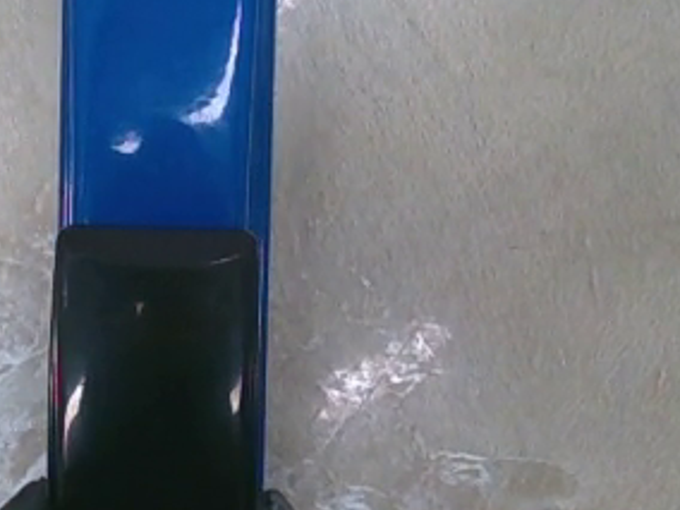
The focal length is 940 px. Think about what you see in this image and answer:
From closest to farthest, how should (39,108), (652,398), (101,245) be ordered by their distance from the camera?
(101,245) < (39,108) < (652,398)

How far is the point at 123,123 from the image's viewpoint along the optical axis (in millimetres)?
116

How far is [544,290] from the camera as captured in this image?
169mm

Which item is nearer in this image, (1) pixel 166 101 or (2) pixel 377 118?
(1) pixel 166 101

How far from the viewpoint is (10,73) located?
15.2 cm

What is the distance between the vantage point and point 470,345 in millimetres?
168

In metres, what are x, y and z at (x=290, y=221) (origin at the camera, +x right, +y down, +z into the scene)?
(-0.009, -0.006, 0.161)

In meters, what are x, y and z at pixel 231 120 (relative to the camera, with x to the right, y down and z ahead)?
(-0.014, -0.017, 0.118)

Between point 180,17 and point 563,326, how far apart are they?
3.55 inches

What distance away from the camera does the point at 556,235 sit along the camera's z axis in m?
0.168

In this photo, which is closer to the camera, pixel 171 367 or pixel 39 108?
pixel 171 367

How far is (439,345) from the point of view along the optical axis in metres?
0.167

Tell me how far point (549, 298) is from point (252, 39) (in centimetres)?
7.8

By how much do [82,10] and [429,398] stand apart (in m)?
0.091

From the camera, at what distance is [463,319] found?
16.8 centimetres

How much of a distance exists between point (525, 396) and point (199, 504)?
75 mm

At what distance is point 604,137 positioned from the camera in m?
0.167

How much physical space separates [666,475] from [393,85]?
0.086 m

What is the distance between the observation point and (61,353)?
11.1 centimetres

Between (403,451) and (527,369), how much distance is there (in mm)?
26

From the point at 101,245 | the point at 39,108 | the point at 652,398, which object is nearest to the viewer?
the point at 101,245

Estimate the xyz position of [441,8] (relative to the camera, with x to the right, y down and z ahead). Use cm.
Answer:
(1.6, -4.0, 16.1)

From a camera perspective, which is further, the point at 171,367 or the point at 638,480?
the point at 638,480
